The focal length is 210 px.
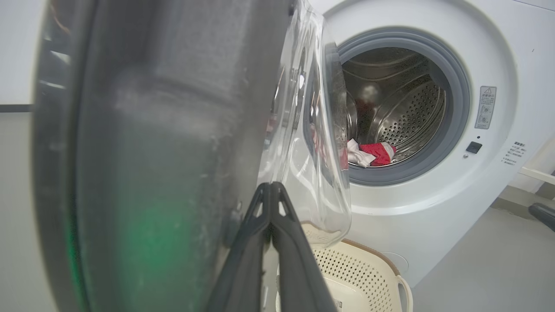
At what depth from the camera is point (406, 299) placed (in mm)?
460

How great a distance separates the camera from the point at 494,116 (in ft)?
1.28

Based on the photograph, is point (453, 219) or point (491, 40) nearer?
point (491, 40)

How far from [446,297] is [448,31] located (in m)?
0.73

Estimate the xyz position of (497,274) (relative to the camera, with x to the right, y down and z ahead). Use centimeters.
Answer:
(79.6, 44.3, 70.8)

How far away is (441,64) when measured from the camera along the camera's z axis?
38.1 cm

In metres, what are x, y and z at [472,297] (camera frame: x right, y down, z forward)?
(0.613, 0.457, 0.620)

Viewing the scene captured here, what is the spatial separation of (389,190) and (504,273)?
67.2cm

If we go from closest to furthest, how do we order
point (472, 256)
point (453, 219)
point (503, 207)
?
point (453, 219) → point (472, 256) → point (503, 207)

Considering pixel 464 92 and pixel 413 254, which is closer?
pixel 464 92

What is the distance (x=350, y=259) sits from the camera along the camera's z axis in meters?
0.59

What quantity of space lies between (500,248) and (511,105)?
0.83 m

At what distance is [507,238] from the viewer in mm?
872

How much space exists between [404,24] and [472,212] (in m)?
0.43

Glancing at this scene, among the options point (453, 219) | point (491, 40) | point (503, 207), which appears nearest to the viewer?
point (491, 40)

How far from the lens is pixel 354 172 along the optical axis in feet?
1.80

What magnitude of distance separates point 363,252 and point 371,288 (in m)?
0.11

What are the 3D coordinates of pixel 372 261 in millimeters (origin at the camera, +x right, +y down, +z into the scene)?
(260, 299, 565)

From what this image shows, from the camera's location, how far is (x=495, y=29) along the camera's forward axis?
1.086 feet

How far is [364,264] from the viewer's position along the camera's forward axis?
576mm

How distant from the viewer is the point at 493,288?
0.66m

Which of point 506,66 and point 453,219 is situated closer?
point 506,66

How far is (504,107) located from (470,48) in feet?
0.43
